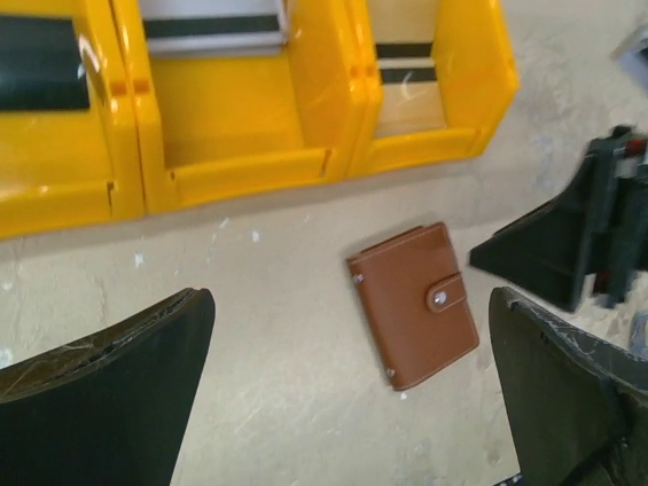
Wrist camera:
[request] What is the current distance between the fingertips and the yellow bin seen at (7,173)? Answer in millimetres.
[reply] approx. 224 mm
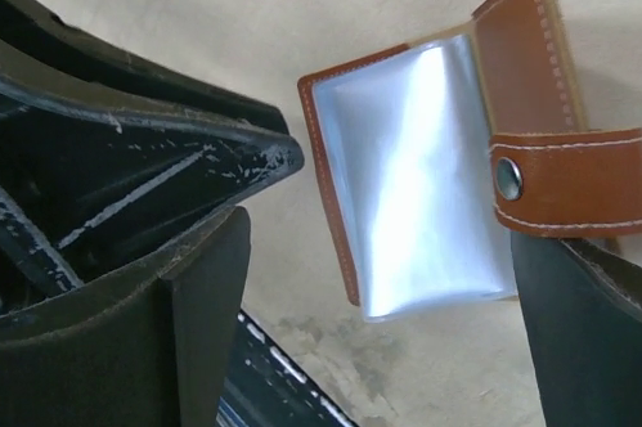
[request] What is the current distance between the fingertips and the card holder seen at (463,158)? Answer in millimetres.
[reply] approx. 57 mm
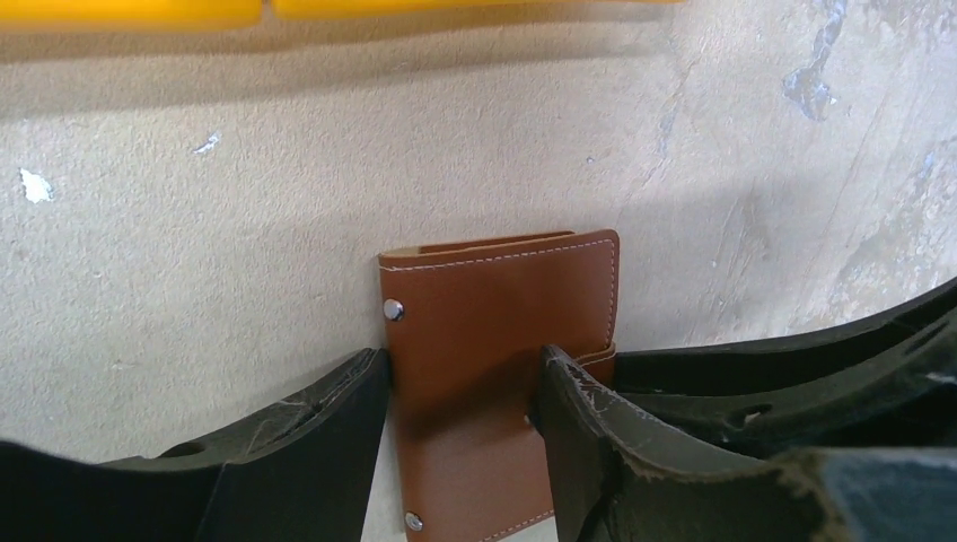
[request] What is the current distance between the fingertips and the card holder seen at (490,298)? Answer in millimetres.
[reply] approx. 20 mm
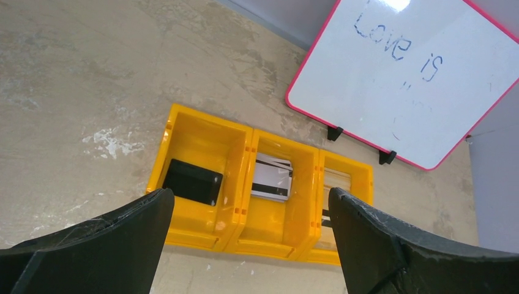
[request] What is the current distance between the fingertips and the yellow bin seen at (275,234)? Answer in millimetres.
[reply] approx. 321 mm
